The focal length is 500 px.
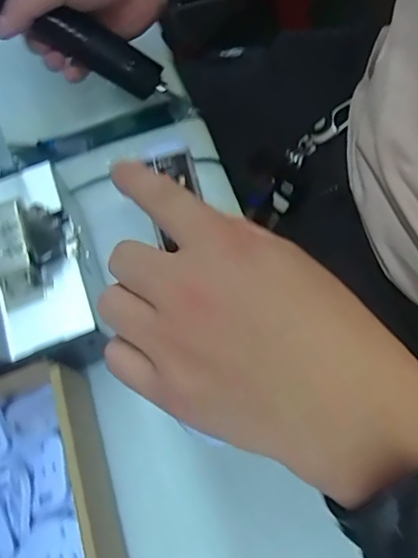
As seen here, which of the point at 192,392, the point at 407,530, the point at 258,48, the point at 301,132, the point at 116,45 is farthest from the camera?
the point at 301,132

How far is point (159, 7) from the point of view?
37.3cm

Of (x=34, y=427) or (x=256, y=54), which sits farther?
(x=256, y=54)

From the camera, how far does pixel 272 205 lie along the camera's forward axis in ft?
1.673

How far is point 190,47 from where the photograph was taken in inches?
20.15

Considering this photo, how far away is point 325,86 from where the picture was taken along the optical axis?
23.17 inches

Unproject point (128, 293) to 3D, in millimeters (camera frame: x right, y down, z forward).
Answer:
(-37, 5, 225)

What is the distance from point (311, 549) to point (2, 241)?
10.21 inches

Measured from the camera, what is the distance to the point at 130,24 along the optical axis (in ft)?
1.230

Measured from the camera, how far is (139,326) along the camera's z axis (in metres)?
0.219

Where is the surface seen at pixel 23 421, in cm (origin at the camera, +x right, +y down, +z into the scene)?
(-11.5, 8.5, 31.4)

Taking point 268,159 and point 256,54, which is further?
point 268,159

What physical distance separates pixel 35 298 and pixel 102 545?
0.469ft

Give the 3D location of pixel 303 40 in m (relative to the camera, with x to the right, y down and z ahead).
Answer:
(0.110, -0.278, 0.554)

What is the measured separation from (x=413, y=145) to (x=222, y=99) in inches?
11.98

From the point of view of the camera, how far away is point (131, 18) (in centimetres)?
37.0

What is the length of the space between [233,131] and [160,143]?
0.207m

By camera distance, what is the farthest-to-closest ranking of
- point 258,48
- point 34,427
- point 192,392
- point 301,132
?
1. point 301,132
2. point 258,48
3. point 34,427
4. point 192,392

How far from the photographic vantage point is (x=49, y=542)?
0.289 meters

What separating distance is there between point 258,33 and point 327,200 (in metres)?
0.227

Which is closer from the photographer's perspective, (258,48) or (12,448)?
(12,448)

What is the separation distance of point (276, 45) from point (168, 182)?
0.398 meters

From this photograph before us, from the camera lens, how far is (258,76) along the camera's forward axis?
1.864 ft
